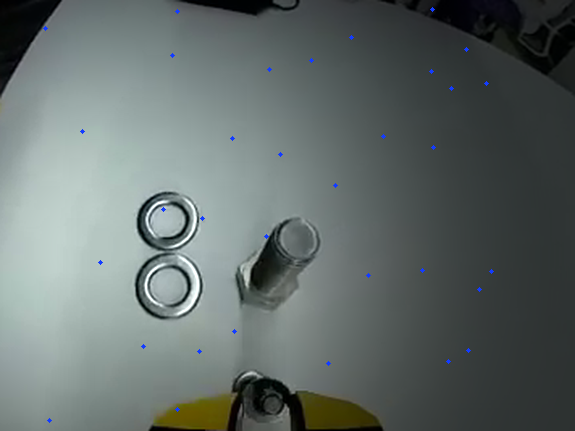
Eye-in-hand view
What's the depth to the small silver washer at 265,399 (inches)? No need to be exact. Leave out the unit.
5
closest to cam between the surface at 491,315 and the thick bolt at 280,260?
thick bolt at 280,260
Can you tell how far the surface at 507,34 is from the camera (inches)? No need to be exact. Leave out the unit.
79
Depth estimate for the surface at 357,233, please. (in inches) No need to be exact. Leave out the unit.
8
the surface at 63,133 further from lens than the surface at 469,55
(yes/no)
no
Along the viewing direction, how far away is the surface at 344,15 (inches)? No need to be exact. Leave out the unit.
13
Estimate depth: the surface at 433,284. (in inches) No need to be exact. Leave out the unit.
8
